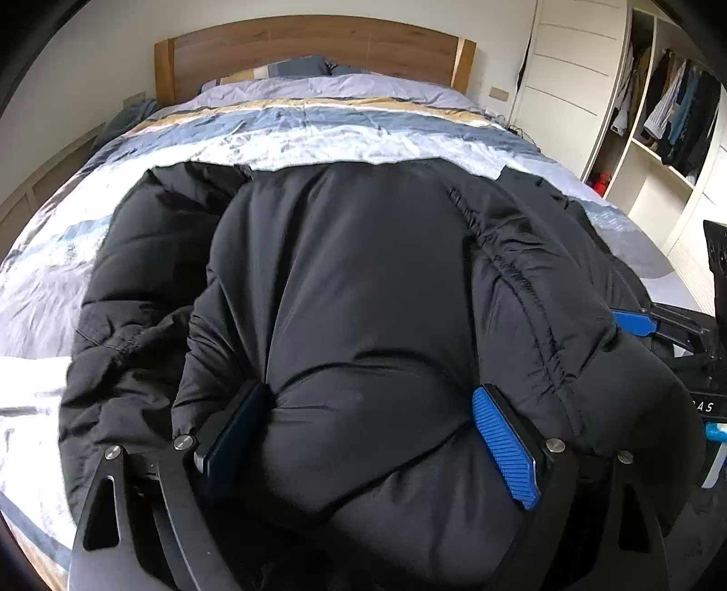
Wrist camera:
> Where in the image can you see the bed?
(318, 132)
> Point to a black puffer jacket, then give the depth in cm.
(355, 282), 11.1 cm
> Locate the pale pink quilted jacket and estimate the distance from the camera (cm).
I don't see any pale pink quilted jacket in this image.
